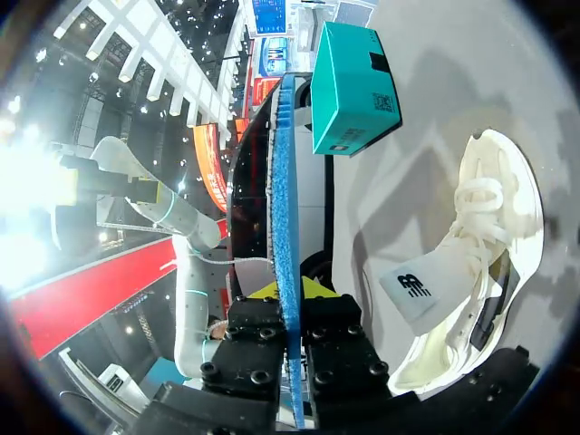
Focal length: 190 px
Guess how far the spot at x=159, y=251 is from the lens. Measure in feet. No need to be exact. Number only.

15

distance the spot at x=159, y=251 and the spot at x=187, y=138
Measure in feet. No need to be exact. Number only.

12

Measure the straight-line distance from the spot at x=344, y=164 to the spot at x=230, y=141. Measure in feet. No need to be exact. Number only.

19

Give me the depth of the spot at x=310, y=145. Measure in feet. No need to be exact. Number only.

8

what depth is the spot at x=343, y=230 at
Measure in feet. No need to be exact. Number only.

3

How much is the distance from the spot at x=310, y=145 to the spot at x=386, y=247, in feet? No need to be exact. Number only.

8

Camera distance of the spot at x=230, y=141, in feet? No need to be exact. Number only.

19

